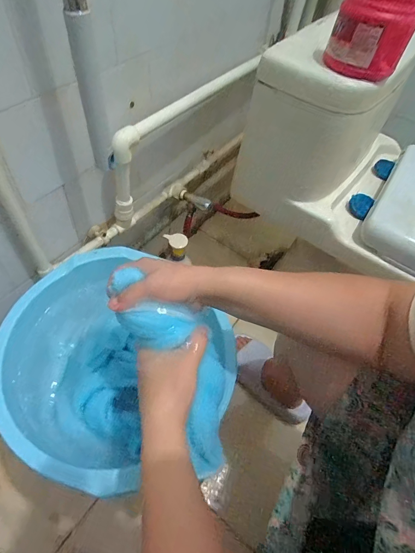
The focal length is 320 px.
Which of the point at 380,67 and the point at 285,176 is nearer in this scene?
the point at 380,67

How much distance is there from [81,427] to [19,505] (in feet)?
1.273

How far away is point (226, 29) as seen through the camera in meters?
0.933

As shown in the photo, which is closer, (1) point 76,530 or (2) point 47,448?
(2) point 47,448

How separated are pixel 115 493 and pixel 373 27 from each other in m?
0.645

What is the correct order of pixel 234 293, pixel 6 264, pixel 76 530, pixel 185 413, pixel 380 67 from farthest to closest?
pixel 76 530 → pixel 6 264 → pixel 380 67 → pixel 234 293 → pixel 185 413

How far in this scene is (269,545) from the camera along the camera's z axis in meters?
0.402

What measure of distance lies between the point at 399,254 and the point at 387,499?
0.411 metres

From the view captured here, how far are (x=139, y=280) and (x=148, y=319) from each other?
0.044m

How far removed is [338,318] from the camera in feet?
1.188

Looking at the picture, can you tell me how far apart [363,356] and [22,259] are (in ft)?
1.745

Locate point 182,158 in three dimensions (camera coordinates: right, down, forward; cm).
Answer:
(-7.3, -33.5, 90.1)

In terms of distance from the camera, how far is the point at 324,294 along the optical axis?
14.39 inches

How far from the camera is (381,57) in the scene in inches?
18.18

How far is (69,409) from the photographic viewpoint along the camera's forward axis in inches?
18.90

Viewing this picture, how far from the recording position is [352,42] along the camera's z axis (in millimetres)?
438

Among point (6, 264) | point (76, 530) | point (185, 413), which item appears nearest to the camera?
point (185, 413)

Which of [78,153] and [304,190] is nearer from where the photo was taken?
[78,153]

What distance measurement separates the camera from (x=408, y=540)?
0.260m

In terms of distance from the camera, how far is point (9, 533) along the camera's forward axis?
63.8 cm

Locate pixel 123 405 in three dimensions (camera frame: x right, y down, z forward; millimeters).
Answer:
(-126, 191, 487)

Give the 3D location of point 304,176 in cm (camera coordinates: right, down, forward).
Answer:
(20.7, -21.6, 69.9)

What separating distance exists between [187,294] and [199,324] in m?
0.038
